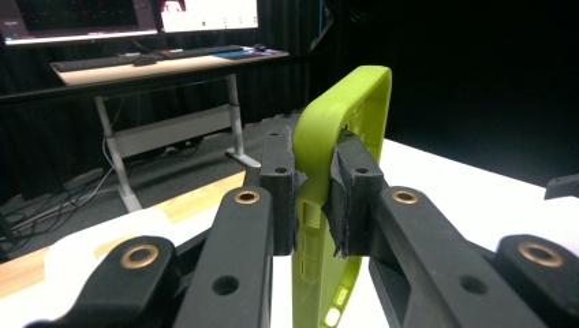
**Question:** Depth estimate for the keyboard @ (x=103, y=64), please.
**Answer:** 127.5 centimetres or so.

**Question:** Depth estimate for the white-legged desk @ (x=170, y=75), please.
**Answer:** 109.0 centimetres or so.

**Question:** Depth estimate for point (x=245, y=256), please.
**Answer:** 5.7 centimetres or so.

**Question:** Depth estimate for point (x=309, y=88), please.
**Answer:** 158.7 centimetres or so.

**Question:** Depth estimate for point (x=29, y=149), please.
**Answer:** 164.0 centimetres or so.

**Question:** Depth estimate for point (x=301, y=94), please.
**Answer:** 280.1 centimetres or so.

